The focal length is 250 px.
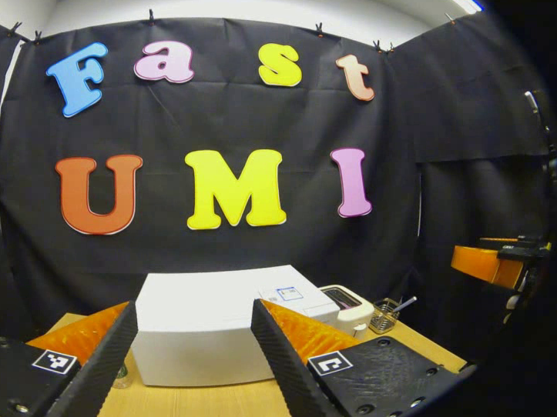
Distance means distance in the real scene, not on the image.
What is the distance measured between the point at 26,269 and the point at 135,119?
2.371 ft

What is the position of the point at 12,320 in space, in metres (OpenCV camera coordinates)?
(-0.840, 0.487, 0.372)

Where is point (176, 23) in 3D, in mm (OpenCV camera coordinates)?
(-332, -853, 660)

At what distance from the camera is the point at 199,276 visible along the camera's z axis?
0.54 metres

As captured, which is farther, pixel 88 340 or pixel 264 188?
pixel 264 188

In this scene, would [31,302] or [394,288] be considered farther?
[394,288]

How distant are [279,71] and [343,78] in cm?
32.3

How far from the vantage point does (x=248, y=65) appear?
788mm

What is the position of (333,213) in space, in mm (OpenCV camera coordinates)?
(209, 22, 916)

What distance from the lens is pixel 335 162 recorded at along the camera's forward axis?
3.024 ft

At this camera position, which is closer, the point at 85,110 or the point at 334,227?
the point at 85,110

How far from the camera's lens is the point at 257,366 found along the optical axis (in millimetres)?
400

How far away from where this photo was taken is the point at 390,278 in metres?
0.96

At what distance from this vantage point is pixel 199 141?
740 mm

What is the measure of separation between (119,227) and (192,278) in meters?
0.33

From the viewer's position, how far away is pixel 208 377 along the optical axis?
359 mm

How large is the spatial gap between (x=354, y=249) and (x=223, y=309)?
2.303 feet

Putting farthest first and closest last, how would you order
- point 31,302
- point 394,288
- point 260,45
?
point 394,288 > point 260,45 > point 31,302

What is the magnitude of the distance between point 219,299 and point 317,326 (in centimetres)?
37.0

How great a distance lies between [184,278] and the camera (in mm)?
518

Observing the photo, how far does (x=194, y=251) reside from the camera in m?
0.75

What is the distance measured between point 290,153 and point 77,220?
0.77m

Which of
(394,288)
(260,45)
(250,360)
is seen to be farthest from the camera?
(394,288)
